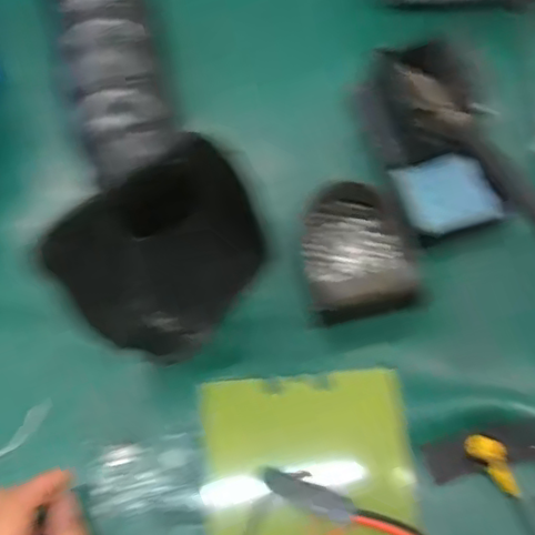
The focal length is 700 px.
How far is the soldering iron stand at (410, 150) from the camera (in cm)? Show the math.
Edges: (401, 48), (451, 236)
True span ≈ 14.4 cm
Span in pixels = √((451 - 401)² + (236 - 48)²) = 195 px
Distance = focal length × true span / span in pixels = 700 × 14.4 / 195 = 51.7 cm
